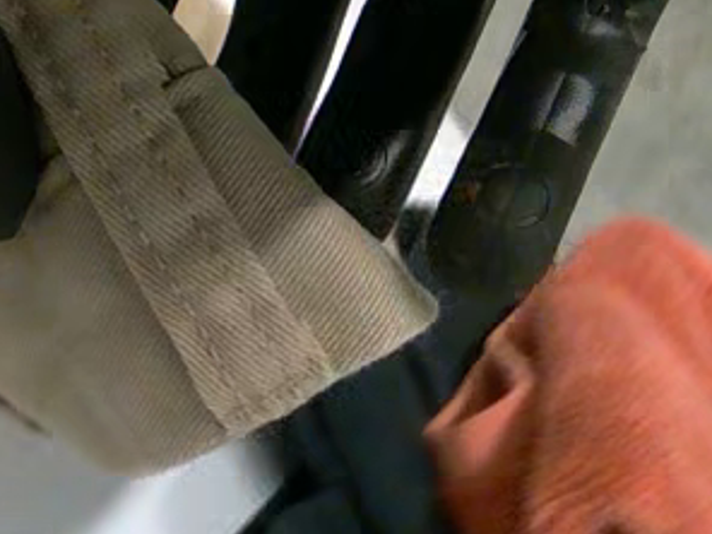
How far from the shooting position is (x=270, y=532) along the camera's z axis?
0.752ft

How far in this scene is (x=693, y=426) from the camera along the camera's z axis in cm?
22.5

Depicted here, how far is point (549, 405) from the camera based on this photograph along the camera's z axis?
0.233 metres

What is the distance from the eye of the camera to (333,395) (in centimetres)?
24.0

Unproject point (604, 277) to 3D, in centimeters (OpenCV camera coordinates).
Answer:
(8.1, 0.4, 33.3)

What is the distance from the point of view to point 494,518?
23.3 cm

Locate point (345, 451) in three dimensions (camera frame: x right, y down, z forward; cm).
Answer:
(-0.3, 4.6, 23.9)

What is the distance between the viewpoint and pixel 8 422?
0.664 ft

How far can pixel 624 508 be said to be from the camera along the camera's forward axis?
0.198m

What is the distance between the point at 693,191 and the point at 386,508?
1.409 feet

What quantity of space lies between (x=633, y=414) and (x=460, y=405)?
0.197 ft

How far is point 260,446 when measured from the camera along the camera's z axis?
0.277 metres

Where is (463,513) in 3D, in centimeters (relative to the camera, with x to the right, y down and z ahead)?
(2.6, 6.1, 24.0)

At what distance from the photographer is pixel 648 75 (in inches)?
23.36
